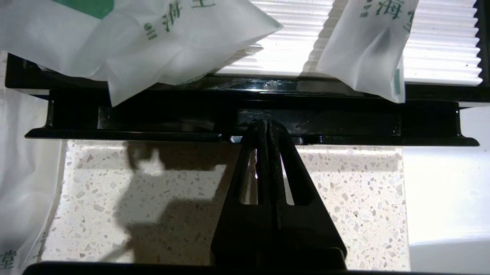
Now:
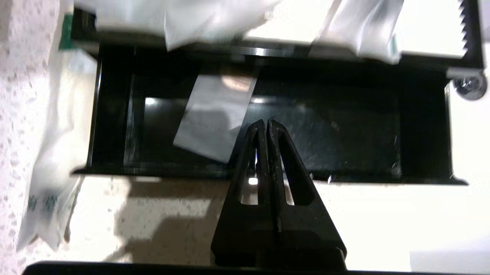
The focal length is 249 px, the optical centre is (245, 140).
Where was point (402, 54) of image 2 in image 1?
[405, 84]
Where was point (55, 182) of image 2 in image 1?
[15, 230]
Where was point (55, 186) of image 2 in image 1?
[15, 235]
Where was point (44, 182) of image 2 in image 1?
[1, 234]
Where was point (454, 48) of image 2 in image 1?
[467, 76]
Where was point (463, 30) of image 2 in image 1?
[478, 52]
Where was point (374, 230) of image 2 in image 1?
[374, 263]
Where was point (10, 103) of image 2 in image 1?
out of view
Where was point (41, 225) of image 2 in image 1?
out of view
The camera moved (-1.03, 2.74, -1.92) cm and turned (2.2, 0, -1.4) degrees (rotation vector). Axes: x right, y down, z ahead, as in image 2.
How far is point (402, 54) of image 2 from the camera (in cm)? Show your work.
Match in image 1: (405, 84)
Lens distortion: small
Without the rotation = (405, 84) rotated by (-2.2, 0, 1.4) degrees = (405, 98)
Shift in y = 98 − 54 = 44 px
Pixels from centre = 98 − 140 = -42 px
Depth = (focal length × move down − pixels from centre × move ahead) ÷ shift = (249 × 2.74 − (-42) × (-1.92)) ÷ 44 = (682.26 − 80.64) ÷ 44 = 601.62 ÷ 44 = 13.7 cm
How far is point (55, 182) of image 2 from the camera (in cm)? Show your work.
Match in image 1: (15, 230)
Lens distortion: small
Without the rotation = (15, 230) rotated by (-2.2, 0, 1.4) degrees = (9, 235)
Shift in y = 235 − 182 = 53 px
Pixels from centre = 235 − 140 = 95 px
Depth = (focal length × move down − pixels from centre × move ahead) ÷ shift = (249 × 2.74 − 95 × (-1.92)) ÷ 53 = (682.26 − (-182.4)) ÷ 53 = 864.66 ÷ 53 = 16.3 cm
